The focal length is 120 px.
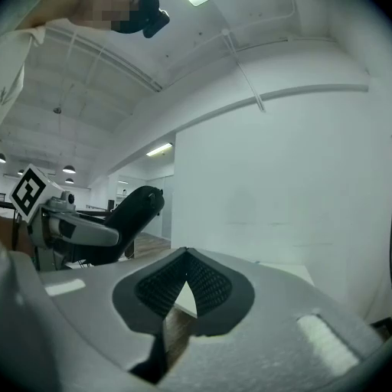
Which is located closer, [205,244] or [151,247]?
[205,244]

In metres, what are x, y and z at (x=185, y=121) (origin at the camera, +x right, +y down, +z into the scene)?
(-0.105, -0.822, 1.136)

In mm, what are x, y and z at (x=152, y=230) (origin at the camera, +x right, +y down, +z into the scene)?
(-1511, 1237, 3822)

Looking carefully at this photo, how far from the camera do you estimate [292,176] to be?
636 mm

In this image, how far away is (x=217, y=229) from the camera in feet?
2.914

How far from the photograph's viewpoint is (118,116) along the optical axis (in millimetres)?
2225

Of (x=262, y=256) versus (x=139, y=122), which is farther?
(x=139, y=122)

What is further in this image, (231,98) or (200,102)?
(200,102)

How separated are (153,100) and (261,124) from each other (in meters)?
1.929

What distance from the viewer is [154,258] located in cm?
8.0

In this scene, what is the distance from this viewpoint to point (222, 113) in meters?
0.955

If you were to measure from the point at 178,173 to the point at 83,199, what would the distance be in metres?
6.617

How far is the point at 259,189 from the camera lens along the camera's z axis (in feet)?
2.476

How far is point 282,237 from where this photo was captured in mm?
638

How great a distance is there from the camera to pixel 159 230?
11.977 feet

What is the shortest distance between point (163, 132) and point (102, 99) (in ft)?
6.448

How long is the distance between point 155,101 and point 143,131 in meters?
0.612

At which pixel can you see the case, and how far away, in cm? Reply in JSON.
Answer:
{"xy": [135, 212], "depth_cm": 15.8}
